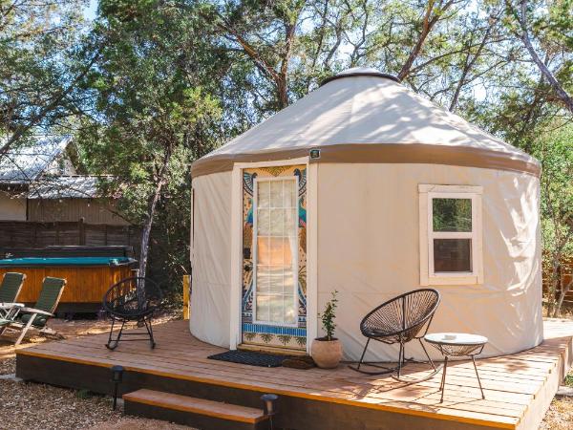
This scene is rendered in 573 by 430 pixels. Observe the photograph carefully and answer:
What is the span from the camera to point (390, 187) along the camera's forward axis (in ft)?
16.5

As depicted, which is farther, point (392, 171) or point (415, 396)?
point (392, 171)

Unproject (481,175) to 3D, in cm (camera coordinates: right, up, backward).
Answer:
(186, 38, -526)

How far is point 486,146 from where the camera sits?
5.33 m

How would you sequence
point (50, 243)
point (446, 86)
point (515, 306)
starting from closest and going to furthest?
point (515, 306)
point (50, 243)
point (446, 86)

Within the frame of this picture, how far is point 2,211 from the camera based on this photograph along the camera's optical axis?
13914 mm

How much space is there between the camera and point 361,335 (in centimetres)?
498

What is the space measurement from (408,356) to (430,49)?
9709 mm

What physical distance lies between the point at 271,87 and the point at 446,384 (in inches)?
358

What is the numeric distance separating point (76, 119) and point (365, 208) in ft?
26.3

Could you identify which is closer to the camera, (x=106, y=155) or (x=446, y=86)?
(x=106, y=155)

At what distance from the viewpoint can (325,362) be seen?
183 inches

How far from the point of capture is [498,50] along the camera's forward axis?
1247 cm

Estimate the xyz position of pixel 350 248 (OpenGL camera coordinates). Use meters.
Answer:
(0.58, -0.31, -5.01)

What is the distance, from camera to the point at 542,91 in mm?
9961

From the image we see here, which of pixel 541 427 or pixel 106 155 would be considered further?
pixel 106 155

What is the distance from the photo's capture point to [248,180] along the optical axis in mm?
5520

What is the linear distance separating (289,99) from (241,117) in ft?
3.69

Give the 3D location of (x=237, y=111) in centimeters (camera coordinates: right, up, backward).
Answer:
(-106, 222, -1185)

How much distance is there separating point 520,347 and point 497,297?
24.9 inches

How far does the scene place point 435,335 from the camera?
395 centimetres

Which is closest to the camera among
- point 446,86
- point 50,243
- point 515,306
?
point 515,306

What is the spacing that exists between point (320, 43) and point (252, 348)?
30.0 feet
